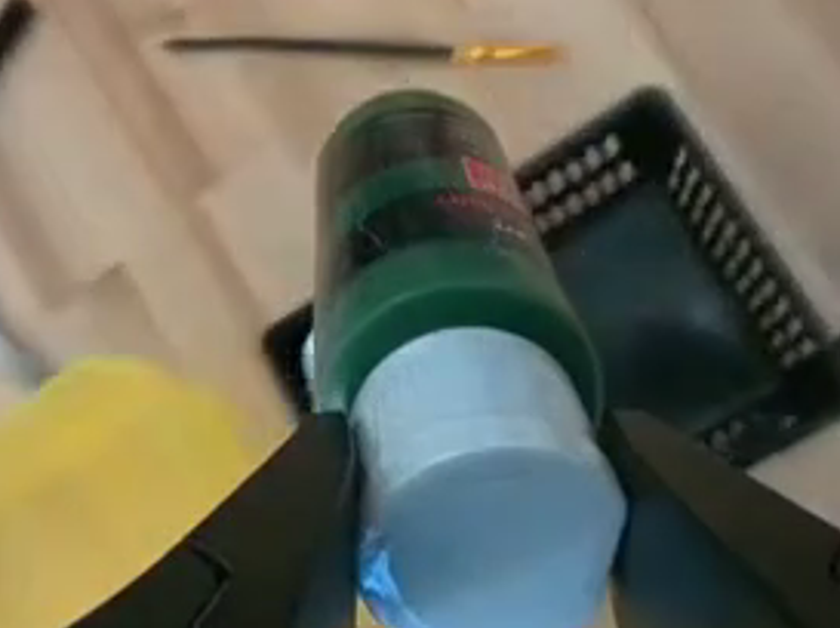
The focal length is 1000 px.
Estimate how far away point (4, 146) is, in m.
0.448
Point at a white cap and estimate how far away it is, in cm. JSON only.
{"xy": [490, 484], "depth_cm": 8.7}
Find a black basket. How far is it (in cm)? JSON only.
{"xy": [709, 334], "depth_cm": 33.8}
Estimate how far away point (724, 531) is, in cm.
7.6
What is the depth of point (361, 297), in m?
0.113
